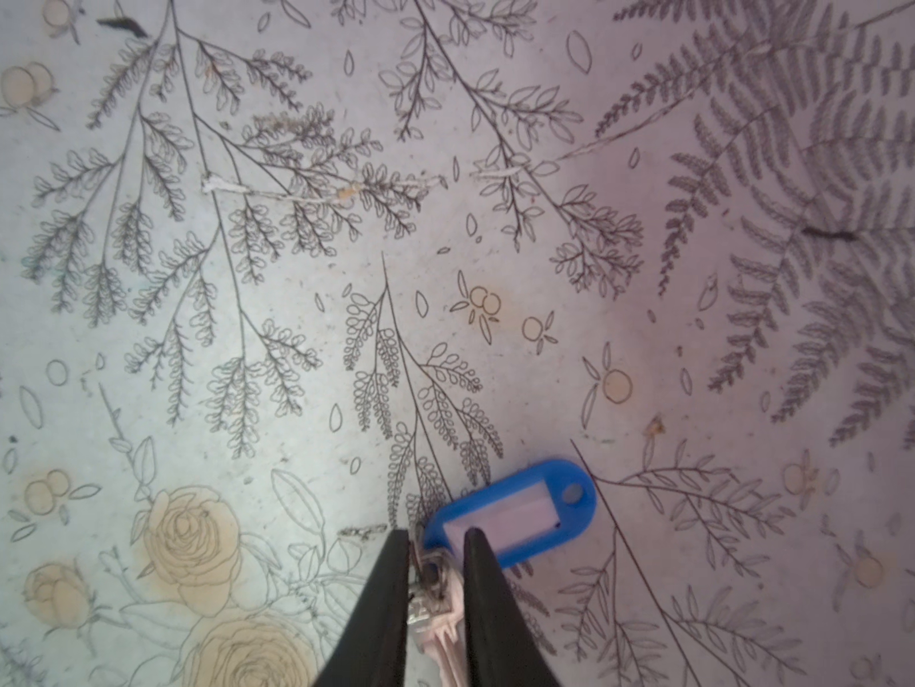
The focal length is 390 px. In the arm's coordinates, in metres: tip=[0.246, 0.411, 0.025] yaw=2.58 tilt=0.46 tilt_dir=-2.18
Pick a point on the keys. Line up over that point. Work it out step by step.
Keys: at (428, 588)
Spot straight below the gripper: (430, 532)
Offset right in the picture ≈ 0.000 m
Offset up in the picture ≈ -0.013 m
Picture right, in the arm's axes = (cos(yaw), sin(yaw)) = (cos(2.58), sin(2.58)) = (-0.846, 0.533)
Picture up, in the arm's axes = (-sin(yaw), cos(yaw)) = (-0.533, -0.846)
Move = offset right · picture right + offset up · picture up = 0.000 · (-0.846, 0.533) + (-0.013) · (-0.533, -0.846) = (0.007, 0.011) m
Goal = tip + move = (0.246, 0.411) + (0.007, 0.011) = (0.253, 0.422) m
Distance to move = √(0.007² + 0.011²) = 0.013 m
Lined up already (within 0.02 m)? 0.013 < 0.02, so yes
